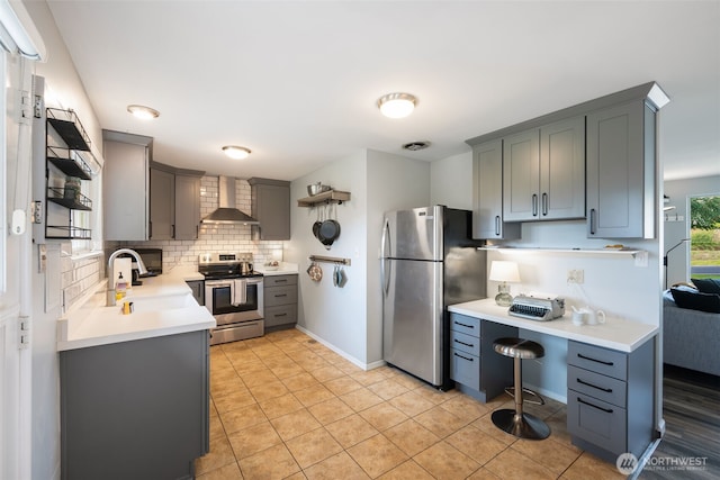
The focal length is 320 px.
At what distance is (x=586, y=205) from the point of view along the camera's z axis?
2.36m

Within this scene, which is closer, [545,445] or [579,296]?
[545,445]

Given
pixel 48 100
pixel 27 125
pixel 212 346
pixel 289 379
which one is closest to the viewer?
pixel 27 125

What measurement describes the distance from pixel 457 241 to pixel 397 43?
76.4 inches

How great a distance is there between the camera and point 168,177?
419cm

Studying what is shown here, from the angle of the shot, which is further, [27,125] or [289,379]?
[289,379]

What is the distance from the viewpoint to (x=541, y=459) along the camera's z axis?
6.79ft

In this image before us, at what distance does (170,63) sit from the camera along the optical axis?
1.82m

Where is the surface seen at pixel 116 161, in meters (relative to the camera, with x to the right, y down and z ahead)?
(-2.23, -0.72, 2.91)

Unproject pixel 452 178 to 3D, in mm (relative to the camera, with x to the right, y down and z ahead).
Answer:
(1089, -726, 3732)

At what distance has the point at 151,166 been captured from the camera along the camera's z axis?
3.91m

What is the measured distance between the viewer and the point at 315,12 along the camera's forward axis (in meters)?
1.42

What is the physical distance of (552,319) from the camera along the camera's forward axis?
96.9 inches

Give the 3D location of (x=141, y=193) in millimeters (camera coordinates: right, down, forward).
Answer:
(-2044, -431, 2971)

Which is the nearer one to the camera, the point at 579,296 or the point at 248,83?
the point at 248,83

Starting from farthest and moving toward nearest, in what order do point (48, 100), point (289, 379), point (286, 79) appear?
point (289, 379) > point (286, 79) > point (48, 100)

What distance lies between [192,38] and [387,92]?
46.2 inches

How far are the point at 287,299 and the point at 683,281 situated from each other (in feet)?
21.0

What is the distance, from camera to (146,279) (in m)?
4.10

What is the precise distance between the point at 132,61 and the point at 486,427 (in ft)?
11.1

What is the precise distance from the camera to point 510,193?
9.28ft

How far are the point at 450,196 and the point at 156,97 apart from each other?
9.72 feet

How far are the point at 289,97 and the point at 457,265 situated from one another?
2094 mm
